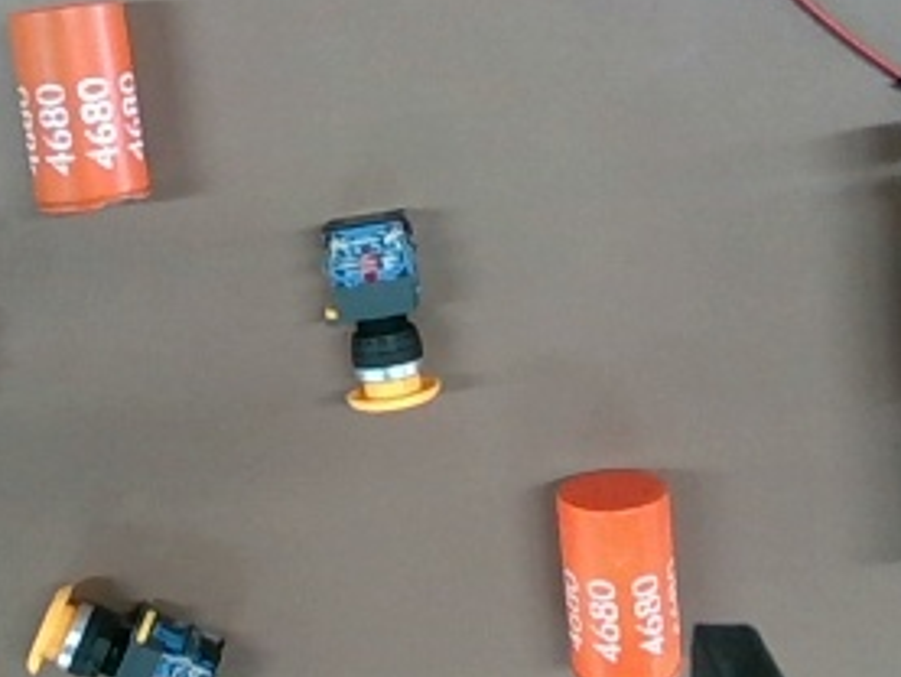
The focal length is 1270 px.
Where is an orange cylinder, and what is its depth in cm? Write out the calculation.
Pixel: (76, 73)
Edge pixels: (66, 8), (93, 208)
Span in the image = √((93 − 66)² + (208 − 8)²) = 202 px
Physical span ≈ 7.8 cm
Distance = focal length × physical span ÷ span in the image = 1270 × 7.8 ÷ 202 = 49.0 cm
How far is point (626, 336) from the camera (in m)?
0.533
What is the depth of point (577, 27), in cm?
51.2
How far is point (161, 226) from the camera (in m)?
0.536
